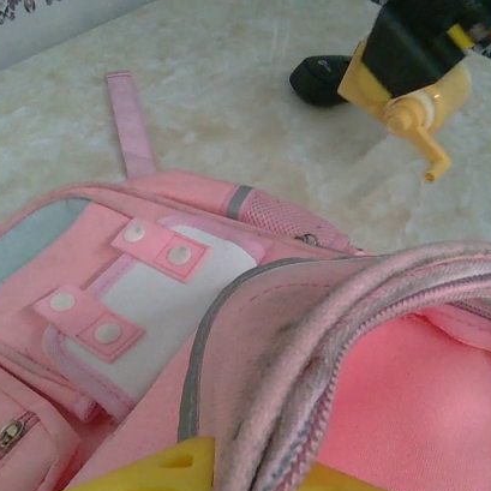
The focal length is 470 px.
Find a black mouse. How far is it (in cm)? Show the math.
Location: (319, 81)
Endpoints: (320, 55), (320, 106)
Size in pixels = 106 - 55 = 51 px
Physical size ≈ 5.5 cm
Depth = focal length × physical size / size in pixels = 470 × 5.5 / 51 = 50.7 cm
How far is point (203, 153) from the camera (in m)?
0.443
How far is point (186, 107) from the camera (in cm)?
47.7
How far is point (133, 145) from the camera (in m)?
0.443
